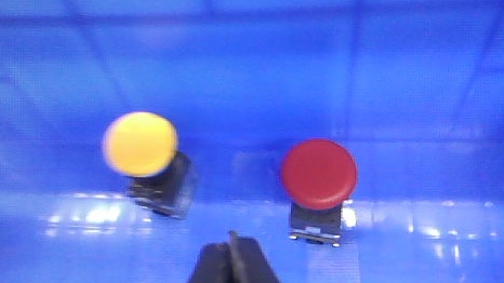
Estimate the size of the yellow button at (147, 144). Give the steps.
Real size ≈ 4.2 cm
Edges: (103, 144), (176, 144)
Size in the image = 176 − 103 = 73 px
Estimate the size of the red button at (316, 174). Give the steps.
Real size ≈ 3.8 cm
Edges: (281, 174), (357, 174)
Size in the image = 357 − 281 = 76 px
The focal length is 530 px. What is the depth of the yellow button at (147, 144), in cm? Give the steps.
Distance from the camera = focal length × real size / size in the image = 530 × 4.2 / 73 = 30.5 cm
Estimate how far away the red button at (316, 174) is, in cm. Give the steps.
Distance from the camera = focal length × real size / size in the image = 530 × 3.8 / 76 = 26.5 cm
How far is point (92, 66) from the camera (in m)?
0.309
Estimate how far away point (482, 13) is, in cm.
25.3
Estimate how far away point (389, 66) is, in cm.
29.0
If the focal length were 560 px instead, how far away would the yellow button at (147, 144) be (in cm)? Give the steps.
Distance from the camera = focal length × real size / size in the image = 560 × 4.2 / 73 = 32.2 cm
